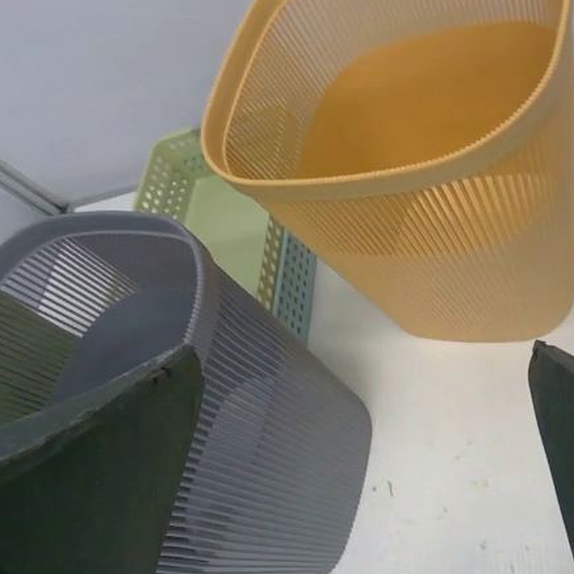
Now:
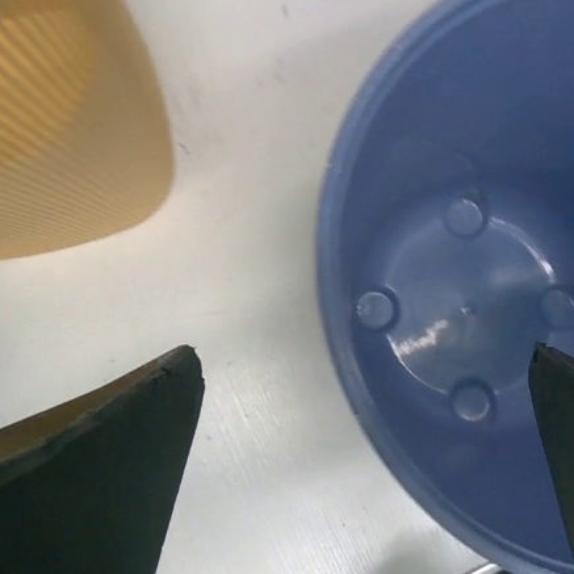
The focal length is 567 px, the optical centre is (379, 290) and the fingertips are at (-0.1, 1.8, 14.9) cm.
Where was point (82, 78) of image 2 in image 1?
[533, 216]
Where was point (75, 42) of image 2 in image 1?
[538, 194]
